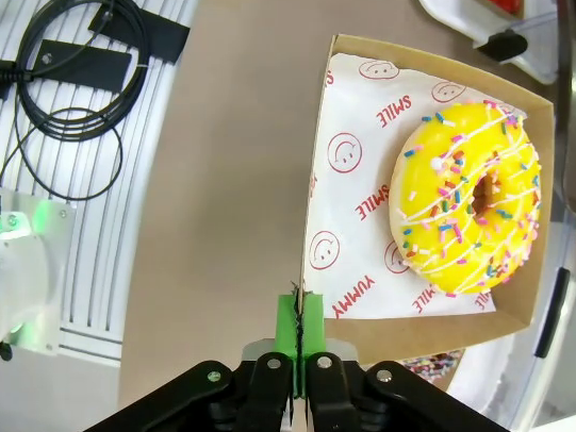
**Question:** Not the pixel distance, the real one: how far is pixel [114, 65] from pixel [303, 81]? Tell me briefly.
**Answer:** Just about 11.0 inches.

**Question:** Pixel [252, 60] is how far from pixel [48, 164]? Tell me briefly.
**Answer:** Close to 13.1 inches.

**Question:** Measure pixel [262, 57] to pixel [478, 402], straight line. Tell me briefly.
**Answer:** Approximately 24.5 inches.

